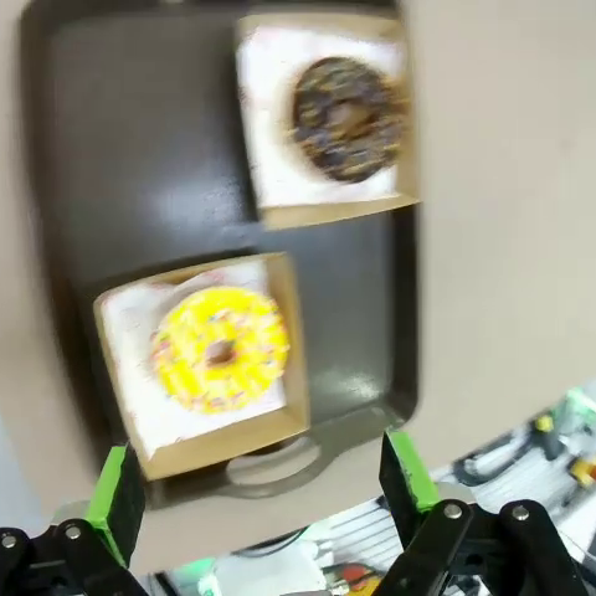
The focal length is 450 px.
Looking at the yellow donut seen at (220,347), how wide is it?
3.7 inches
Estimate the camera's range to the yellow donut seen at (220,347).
12.3 inches
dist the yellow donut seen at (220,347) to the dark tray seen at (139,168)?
5.4 inches
